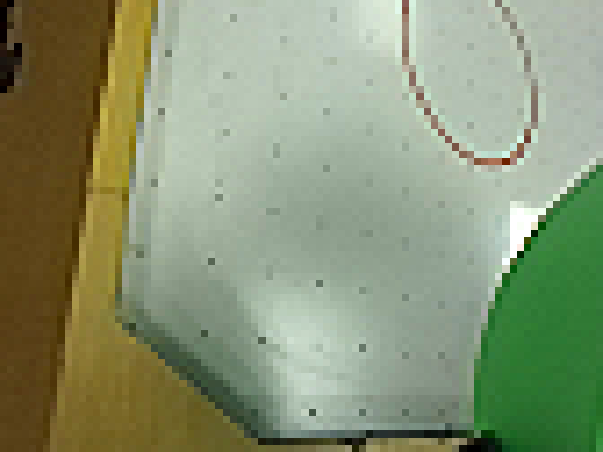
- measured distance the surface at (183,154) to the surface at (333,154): 7 centimetres
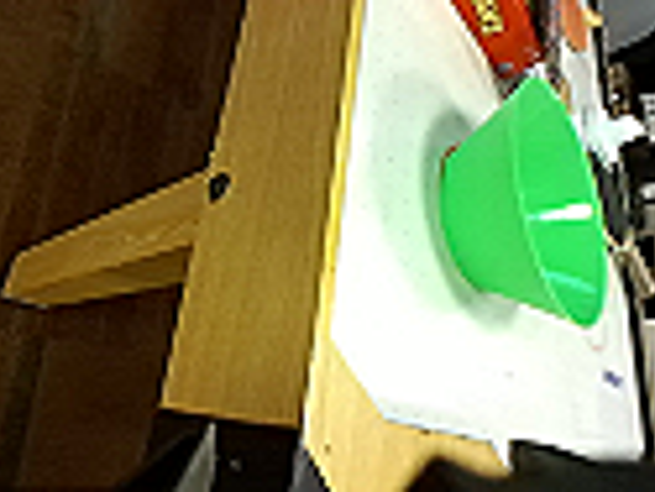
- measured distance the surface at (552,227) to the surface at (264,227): 32 centimetres
